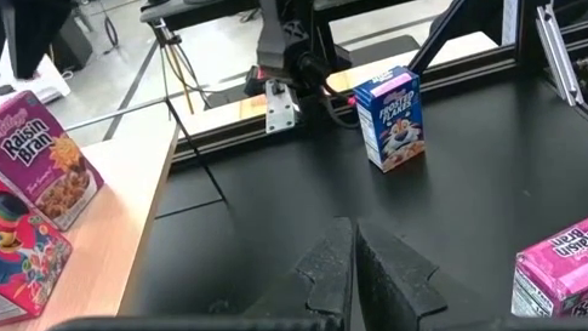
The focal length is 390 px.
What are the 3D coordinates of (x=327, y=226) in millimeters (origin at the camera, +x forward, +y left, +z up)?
(495, -43, -76)

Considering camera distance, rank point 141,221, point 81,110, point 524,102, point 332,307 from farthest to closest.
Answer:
point 81,110 → point 524,102 → point 141,221 → point 332,307

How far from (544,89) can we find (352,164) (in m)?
0.31

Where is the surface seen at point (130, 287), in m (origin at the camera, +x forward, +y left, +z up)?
(0.325, 0.132, -0.099)

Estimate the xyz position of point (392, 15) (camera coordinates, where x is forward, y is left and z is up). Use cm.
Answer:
(298.7, -76.0, 116.2)

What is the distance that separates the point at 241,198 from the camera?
0.58 metres

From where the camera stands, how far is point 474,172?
488mm

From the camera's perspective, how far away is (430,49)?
582mm

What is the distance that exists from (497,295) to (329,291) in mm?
372

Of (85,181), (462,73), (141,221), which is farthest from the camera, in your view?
(462,73)

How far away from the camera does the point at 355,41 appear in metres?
2.80

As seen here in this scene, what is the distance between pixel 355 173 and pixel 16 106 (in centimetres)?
38.8

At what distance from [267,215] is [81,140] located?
265.3 centimetres

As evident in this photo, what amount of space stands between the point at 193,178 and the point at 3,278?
359 mm

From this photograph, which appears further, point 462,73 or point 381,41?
point 381,41

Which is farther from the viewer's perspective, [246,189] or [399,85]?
[246,189]

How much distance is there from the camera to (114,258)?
347 millimetres

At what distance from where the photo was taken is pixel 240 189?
1.963 ft

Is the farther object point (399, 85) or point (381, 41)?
point (381, 41)

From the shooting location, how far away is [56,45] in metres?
3.64

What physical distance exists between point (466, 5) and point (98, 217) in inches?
21.41

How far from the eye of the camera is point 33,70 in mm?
336

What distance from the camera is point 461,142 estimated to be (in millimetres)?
534
